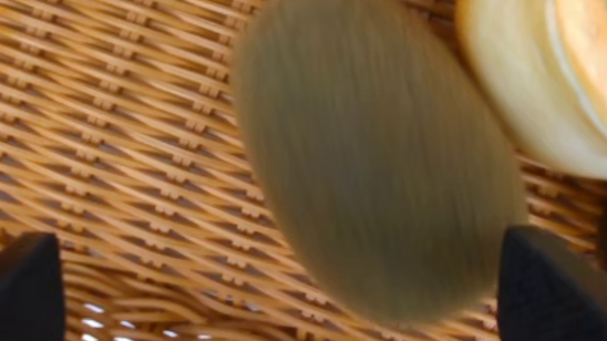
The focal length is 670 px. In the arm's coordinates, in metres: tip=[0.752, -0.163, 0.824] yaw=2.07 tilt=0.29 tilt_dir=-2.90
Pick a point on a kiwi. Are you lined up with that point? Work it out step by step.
Kiwi: pixel (383, 161)
Where the gripper would land: (257, 178)
Gap right in the picture ≈ 0.022 m
Gap up in the picture ≈ 0.017 m
Picture right, in the arm's axes = (cos(yaw), sin(yaw)) = (cos(2.07), sin(2.07)) = (-0.479, 0.878)
Picture up, in the arm's axes = (-sin(yaw), cos(yaw)) = (-0.878, -0.479)
Move = gap right × picture right + gap up × picture up = 0.022 × (-0.479, 0.878) + 0.017 × (-0.878, -0.479) = (-0.025, 0.011) m
New position = tip + move = (0.752, -0.163) + (-0.025, 0.011) = (0.727, -0.152) m
Distance to move = √((-0.025)² + 0.011²) = 0.027 m
Lined up (within 0.02 m)? 0.027 ≥ 0.02, so no
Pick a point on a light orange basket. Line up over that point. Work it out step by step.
Light orange basket: pixel (70, 114)
Where the gripper would land: (257, 178)
Gap right in the picture ≈ -0.050 m
Gap up in the picture ≈ 0.018 m
Picture right, in the arm's axes = (cos(yaw), sin(yaw)) = (cos(2.07), sin(2.07)) = (-0.479, 0.878)
Picture up, in the arm's axes = (-sin(yaw), cos(yaw)) = (-0.878, -0.479)
Move = gap right × picture right + gap up × picture up = -0.050 × (-0.479, 0.878) + 0.018 × (-0.878, -0.479) = (0.008, -0.053) m
New position = tip + move = (0.752, -0.163) + (0.008, -0.053) = (0.760, -0.216) m
Distance to move = √(0.008² + (-0.053)²) = 0.054 m
Already lined up (within 0.02 m)? 0.054 ≥ 0.02, so no
